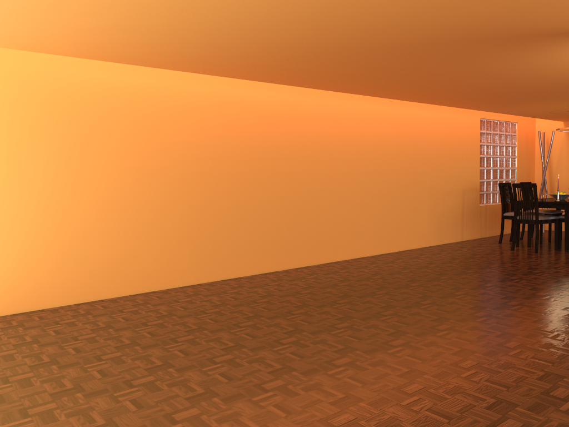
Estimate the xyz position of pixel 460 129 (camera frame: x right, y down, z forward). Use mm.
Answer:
(2392, -1145, 6701)

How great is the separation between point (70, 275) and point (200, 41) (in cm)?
198

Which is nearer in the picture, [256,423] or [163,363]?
[256,423]

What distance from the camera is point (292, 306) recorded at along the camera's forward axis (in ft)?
11.4

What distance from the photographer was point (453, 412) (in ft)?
6.12

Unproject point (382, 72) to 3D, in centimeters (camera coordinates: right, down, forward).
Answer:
(76, -110, 385)

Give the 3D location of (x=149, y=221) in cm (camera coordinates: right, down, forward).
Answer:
(-110, 7, 401)

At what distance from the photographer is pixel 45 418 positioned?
1.88m

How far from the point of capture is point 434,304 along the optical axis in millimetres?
3459

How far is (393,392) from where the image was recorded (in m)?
2.05

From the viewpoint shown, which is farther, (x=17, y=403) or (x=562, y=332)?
(x=562, y=332)

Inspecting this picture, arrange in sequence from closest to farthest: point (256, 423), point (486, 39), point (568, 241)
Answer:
point (256, 423) → point (486, 39) → point (568, 241)

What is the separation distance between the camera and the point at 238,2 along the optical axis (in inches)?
89.8

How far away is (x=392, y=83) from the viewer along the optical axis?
170 inches

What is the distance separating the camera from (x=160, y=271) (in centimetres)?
408

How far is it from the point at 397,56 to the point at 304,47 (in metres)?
0.70

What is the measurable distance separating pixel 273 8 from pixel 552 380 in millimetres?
2111

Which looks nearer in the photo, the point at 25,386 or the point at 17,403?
the point at 17,403

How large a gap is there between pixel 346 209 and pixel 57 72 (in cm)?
313

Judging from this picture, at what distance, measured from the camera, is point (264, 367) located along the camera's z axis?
7.73ft

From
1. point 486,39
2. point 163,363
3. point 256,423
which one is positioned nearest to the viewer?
point 256,423

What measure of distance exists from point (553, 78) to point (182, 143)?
3206 millimetres

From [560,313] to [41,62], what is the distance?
12.8 feet
